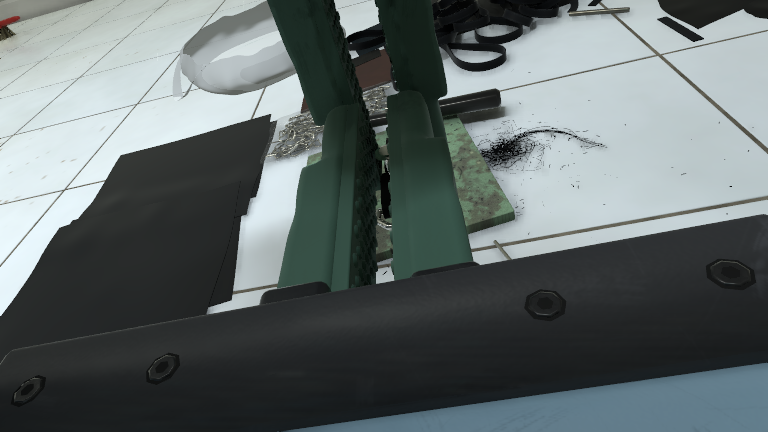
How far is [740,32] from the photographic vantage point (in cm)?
64.3

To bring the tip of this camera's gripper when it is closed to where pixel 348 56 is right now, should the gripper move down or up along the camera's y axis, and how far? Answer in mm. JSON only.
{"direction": "up", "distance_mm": 23}

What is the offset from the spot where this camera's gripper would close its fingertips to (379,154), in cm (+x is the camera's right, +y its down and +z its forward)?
(0.0, 0.8, 0.1)

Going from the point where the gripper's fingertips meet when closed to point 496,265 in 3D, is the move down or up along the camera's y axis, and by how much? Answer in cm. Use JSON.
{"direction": "down", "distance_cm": 3.3}

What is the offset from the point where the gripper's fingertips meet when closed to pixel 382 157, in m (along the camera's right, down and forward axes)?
(0.000, 0.009, 0.000)

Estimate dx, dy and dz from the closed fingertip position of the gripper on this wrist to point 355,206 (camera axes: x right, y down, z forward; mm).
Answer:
(-5, 25, -42)

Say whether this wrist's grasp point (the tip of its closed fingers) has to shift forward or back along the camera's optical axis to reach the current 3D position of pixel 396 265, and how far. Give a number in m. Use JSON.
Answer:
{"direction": "back", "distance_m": 0.061}

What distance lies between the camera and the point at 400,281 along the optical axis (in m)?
0.068

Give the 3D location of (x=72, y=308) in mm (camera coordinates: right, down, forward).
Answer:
(-341, 101, 543)

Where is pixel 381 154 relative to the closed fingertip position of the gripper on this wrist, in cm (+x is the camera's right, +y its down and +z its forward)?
(0.0, 0.8, 0.1)

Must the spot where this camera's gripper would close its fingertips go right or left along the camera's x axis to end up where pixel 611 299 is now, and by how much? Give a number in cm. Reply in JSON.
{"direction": "right", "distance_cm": 2.7}

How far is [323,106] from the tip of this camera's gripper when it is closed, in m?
0.019

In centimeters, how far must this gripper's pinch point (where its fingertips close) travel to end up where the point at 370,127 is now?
2.1

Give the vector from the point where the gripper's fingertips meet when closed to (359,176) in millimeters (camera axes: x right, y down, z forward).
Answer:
(-5, 17, -29)

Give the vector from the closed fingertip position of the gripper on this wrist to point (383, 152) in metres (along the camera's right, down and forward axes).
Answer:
(0.001, 0.007, 0.001)

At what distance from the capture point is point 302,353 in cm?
6.3

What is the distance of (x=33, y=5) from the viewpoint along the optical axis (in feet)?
7.629
